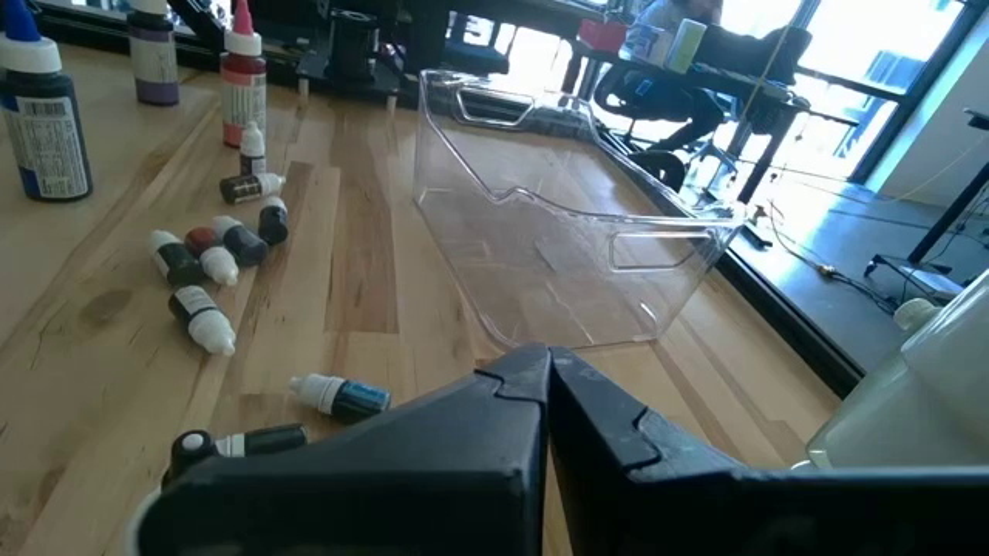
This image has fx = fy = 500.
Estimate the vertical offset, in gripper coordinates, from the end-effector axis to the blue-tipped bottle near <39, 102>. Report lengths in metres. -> 0.050 metres up
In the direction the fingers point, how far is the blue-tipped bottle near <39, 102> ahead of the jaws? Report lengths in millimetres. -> 209 millimetres
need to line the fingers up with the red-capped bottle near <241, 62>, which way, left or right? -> Left
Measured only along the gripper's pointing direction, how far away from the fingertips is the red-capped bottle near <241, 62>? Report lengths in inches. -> 13.9 inches
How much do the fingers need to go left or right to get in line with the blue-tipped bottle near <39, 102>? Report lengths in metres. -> 0.282 metres left
